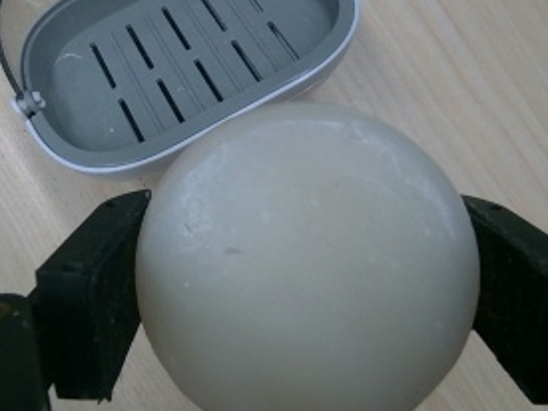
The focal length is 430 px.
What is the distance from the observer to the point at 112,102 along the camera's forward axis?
6.74 inches

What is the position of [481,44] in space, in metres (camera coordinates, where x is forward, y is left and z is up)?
(0.218, -0.104, 0.081)

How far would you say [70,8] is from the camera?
0.164 metres

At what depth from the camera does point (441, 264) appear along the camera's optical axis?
0.077 meters

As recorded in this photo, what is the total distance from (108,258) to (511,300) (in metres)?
0.070

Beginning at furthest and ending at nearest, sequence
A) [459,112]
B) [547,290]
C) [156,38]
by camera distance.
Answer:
[459,112], [156,38], [547,290]

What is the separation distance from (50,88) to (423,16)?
177 millimetres

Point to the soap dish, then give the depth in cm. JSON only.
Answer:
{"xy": [86, 148], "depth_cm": 16.7}

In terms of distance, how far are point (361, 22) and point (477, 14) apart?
0.197 feet

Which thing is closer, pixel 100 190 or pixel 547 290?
pixel 547 290

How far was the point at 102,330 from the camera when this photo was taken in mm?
70

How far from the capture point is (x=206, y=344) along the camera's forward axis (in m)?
0.075

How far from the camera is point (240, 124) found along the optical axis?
0.258ft

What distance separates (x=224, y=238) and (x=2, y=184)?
0.164m

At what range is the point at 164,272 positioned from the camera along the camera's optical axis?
0.076 metres

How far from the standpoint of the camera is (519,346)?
76 millimetres

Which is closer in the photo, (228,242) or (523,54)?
(228,242)

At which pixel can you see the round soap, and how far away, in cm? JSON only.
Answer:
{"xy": [305, 264], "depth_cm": 7.3}

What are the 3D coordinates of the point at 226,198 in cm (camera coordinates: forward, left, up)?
(7.4, 0.8, 0.1)
